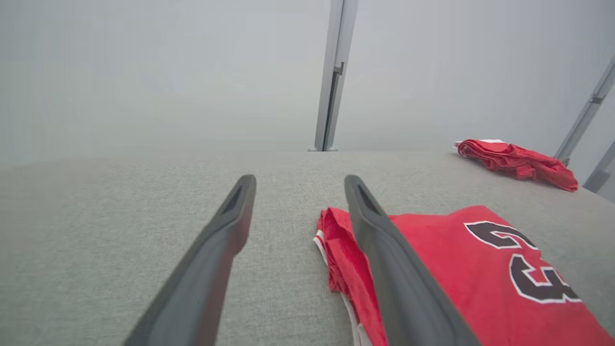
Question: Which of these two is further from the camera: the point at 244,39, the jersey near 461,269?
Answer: The point at 244,39

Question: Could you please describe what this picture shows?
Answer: The picture shows two dark gripper fingers over a grey surface, with a red garment lying close by on the right and another crumpled red cloth farther back, before a pale wall with metal posts.

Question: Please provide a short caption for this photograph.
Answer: Gripper above red garments on a grey surface

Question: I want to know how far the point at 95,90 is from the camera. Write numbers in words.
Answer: Fifty-nine centimetres

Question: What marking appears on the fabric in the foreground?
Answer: The fabric bears black characters with white outlines, including what looks like a "3".

